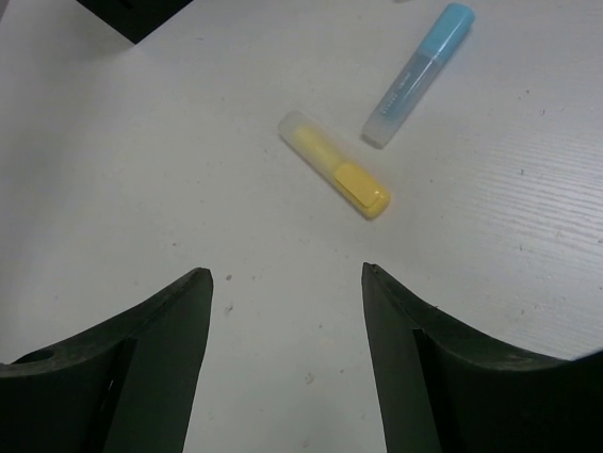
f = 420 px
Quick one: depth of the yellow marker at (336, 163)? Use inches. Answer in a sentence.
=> The range from the camera to the yellow marker at (336, 163) is 13.0 inches.
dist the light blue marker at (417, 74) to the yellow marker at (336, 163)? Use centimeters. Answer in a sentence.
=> The real-world distance between the light blue marker at (417, 74) and the yellow marker at (336, 163) is approximately 9.0 centimeters.
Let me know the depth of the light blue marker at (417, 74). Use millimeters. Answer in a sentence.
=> Relative to the camera, the light blue marker at (417, 74) sits at a depth of 315 millimeters.
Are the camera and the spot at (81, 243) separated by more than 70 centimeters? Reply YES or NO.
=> NO
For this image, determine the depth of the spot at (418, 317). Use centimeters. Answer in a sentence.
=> The spot at (418, 317) appears at a camera distance of 9.4 centimeters.
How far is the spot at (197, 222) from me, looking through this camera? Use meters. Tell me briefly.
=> The depth of the spot at (197, 222) is 0.390 meters.
